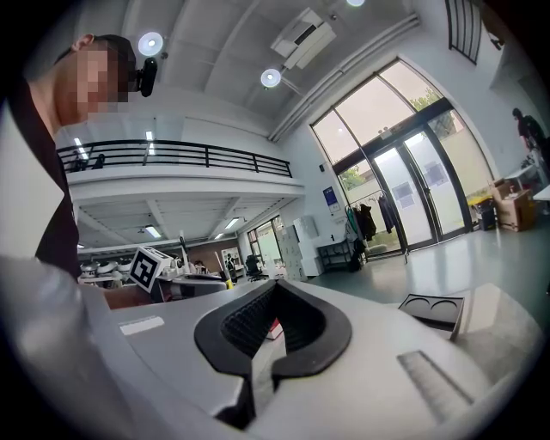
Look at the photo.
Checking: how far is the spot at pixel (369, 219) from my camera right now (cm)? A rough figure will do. 243 cm
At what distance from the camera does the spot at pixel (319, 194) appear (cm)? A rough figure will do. 347 cm
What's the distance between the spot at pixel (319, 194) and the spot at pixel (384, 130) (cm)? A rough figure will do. 233 cm
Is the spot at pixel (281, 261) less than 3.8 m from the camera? No
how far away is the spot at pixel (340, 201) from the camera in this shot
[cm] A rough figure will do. 301 cm
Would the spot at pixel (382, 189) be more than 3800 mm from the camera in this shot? No
